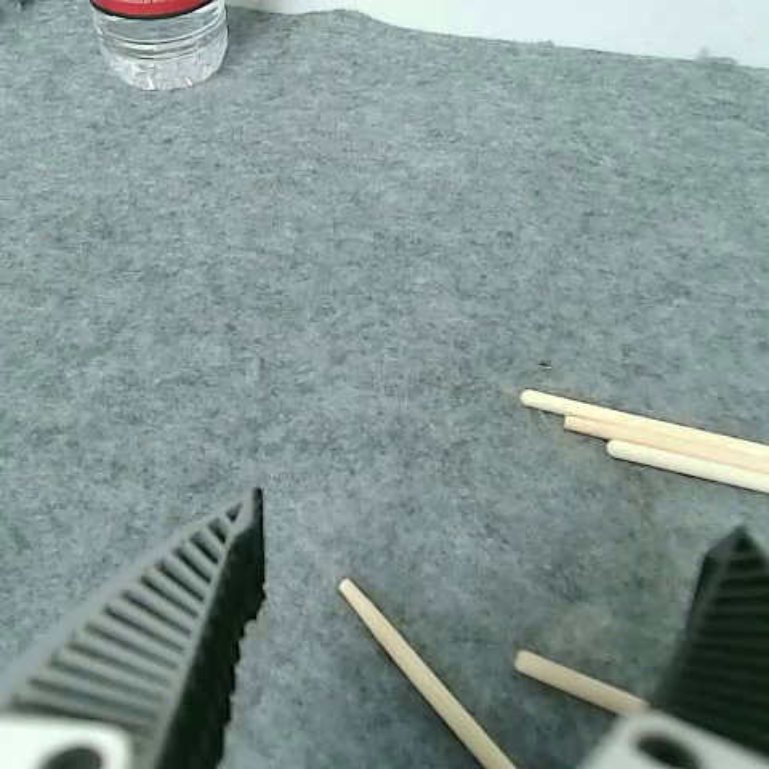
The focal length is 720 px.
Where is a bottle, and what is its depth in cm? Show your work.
Position in the image: (161, 31)
Edge pixels: (100, 45), (228, 45)
Apparent span = 228 - 100 = 128 px
Real span: about 5.3 cm
Distance = focal length * real span / apparent span = 720 * 5.3 / 128 = 29.8 cm
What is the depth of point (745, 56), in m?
0.328
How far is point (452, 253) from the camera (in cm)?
24.6
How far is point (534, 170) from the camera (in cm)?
27.3
